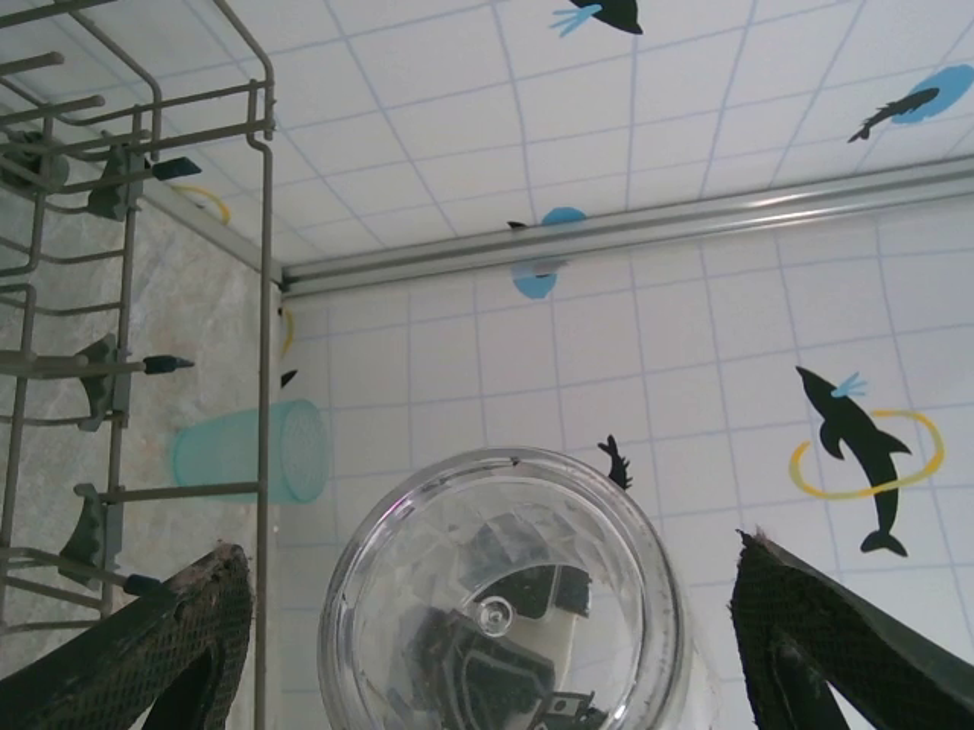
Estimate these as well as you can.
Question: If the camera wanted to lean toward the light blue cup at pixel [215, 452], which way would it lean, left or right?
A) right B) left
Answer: B

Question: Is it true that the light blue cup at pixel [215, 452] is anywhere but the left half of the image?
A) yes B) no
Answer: B

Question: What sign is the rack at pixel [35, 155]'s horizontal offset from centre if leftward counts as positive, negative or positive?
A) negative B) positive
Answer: B

